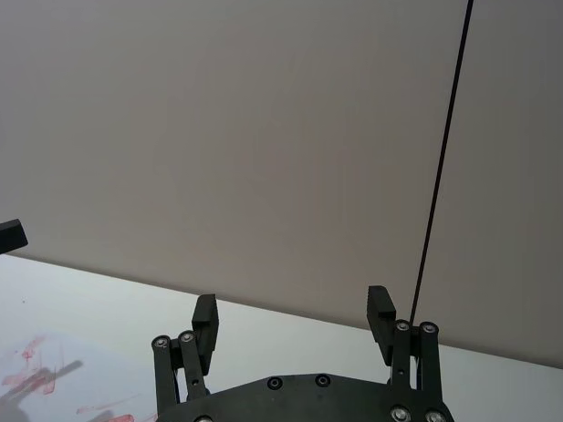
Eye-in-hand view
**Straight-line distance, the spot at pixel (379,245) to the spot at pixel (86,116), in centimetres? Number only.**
40.2

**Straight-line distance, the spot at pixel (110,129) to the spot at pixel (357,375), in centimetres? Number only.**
42.2

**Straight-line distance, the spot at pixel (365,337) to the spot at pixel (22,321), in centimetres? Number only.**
43.8

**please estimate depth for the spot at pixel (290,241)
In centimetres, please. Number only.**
44.9

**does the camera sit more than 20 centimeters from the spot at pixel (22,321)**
yes

